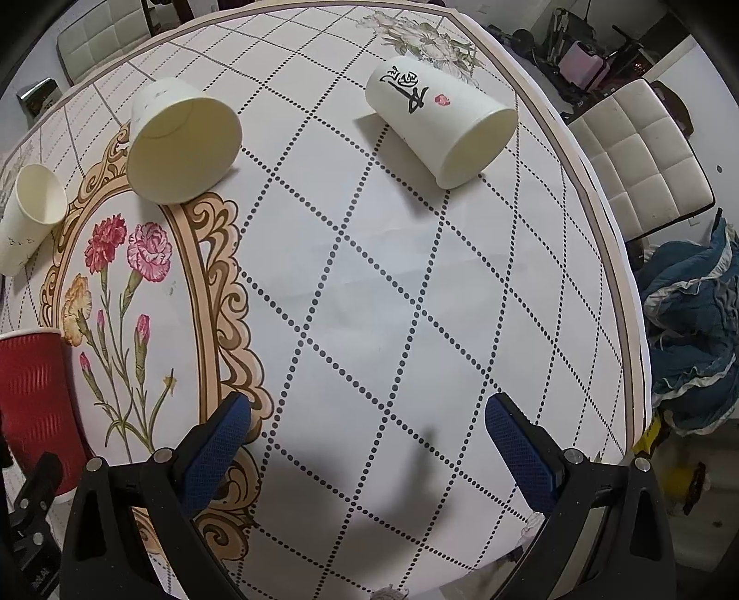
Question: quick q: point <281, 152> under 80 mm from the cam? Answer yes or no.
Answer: No

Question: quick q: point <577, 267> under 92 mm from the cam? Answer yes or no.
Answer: No

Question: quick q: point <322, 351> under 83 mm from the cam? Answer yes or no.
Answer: No

